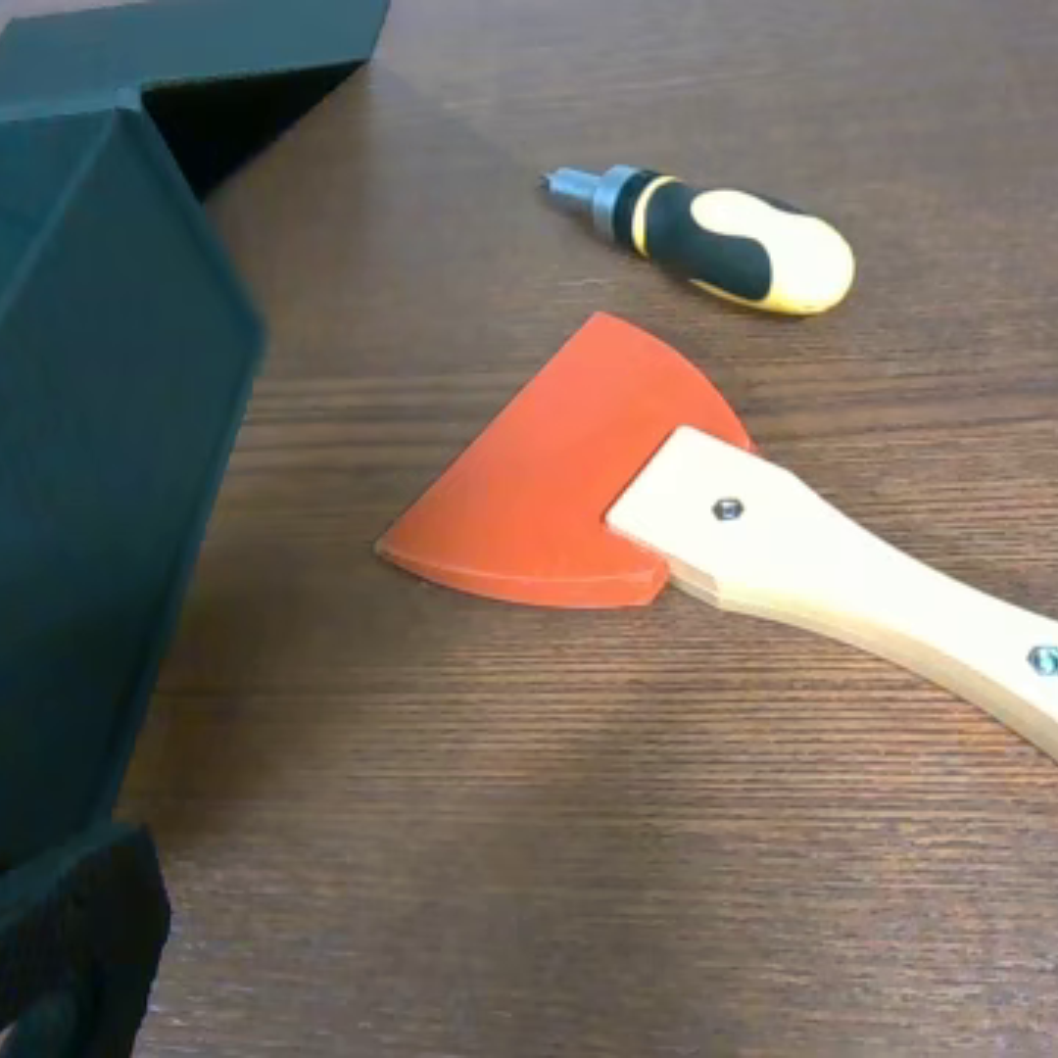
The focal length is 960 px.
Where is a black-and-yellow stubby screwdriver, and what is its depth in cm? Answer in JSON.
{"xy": [750, 248], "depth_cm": 26.1}
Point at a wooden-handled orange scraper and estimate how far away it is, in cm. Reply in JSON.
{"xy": [612, 495], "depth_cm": 23.7}
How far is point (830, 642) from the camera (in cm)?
22.0
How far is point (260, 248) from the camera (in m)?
0.339
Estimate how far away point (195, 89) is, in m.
0.404
